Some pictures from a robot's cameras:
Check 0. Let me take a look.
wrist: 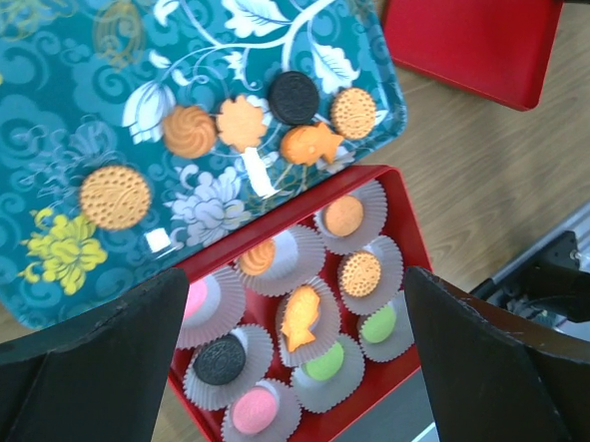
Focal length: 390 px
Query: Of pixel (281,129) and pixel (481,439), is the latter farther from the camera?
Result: No
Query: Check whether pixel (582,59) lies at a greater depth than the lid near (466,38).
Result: Yes
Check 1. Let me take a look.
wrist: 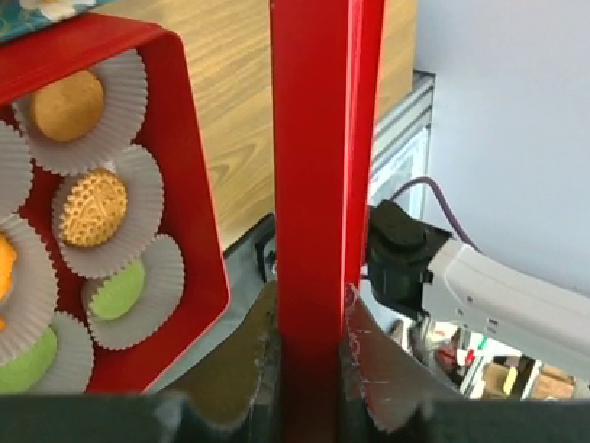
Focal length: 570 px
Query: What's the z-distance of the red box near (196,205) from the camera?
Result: 0.360 meters
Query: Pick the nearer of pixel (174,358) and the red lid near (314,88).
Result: The red lid near (314,88)
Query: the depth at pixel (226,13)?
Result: 0.405 meters
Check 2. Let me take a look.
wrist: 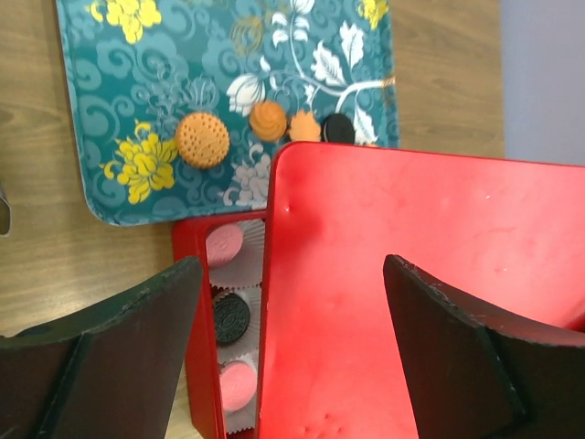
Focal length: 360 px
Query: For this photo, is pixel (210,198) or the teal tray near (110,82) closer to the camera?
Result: The teal tray near (110,82)
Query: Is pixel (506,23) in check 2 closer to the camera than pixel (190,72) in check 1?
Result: No
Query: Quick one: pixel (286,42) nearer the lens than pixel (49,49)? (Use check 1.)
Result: Yes
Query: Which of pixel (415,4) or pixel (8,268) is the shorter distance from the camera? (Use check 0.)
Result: Pixel (8,268)
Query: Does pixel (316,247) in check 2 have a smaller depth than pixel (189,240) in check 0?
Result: Yes
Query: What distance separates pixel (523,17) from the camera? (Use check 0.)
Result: 0.439 meters
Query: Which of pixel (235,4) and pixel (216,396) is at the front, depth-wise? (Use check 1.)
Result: Pixel (216,396)
